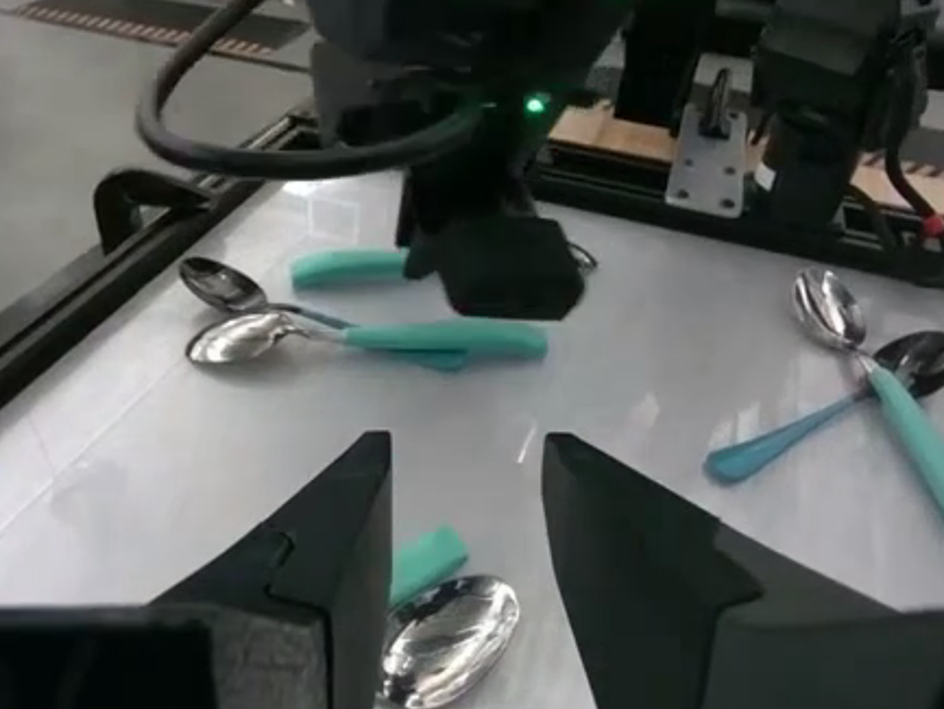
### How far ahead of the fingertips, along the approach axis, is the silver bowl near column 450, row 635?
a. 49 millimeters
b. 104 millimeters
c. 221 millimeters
b.

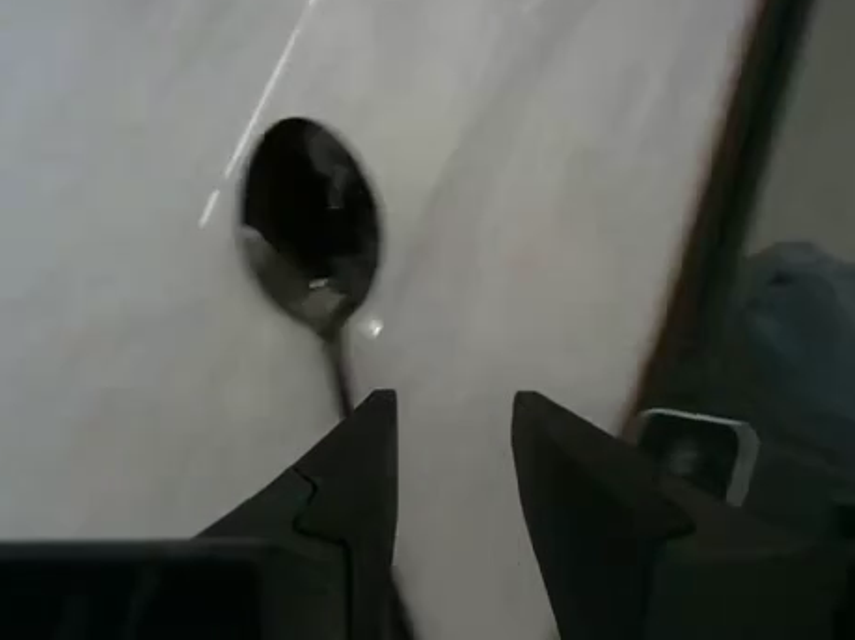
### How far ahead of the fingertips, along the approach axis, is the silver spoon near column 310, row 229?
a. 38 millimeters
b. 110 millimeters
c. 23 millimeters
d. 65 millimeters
d.

